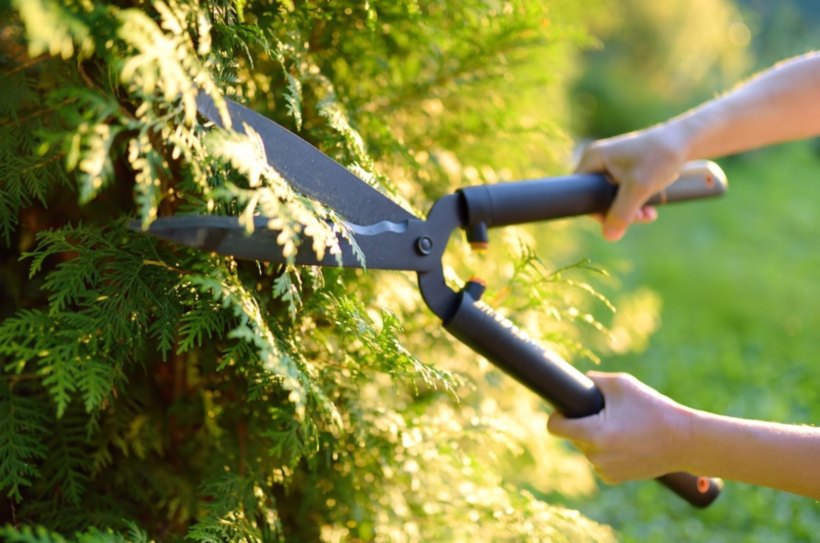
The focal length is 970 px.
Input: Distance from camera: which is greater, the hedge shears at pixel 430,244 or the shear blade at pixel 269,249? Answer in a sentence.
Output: Comparing the hedge shears at pixel 430,244 with the shear blade at pixel 269,249, the object at greater depth is the hedge shears.
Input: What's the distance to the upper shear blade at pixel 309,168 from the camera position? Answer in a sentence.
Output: The distance from the camera to the upper shear blade at pixel 309,168 is 78.1cm.
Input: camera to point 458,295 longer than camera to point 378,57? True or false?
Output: false
